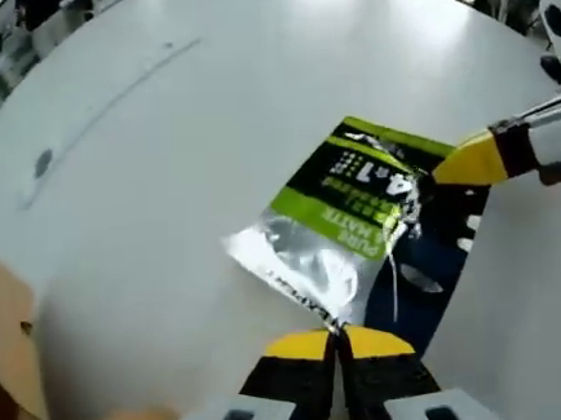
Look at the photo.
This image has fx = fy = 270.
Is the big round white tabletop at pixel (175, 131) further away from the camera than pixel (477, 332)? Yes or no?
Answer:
yes
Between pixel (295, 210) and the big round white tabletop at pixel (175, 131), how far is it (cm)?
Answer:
That's roughly 12.3 cm.
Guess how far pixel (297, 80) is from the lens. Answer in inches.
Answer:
Depth: 8.6 in.
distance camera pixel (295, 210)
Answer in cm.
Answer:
Estimated at 16.2 cm.
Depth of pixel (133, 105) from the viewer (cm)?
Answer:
It's 23.4 cm away.
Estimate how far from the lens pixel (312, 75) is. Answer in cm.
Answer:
It's 22.2 cm away.
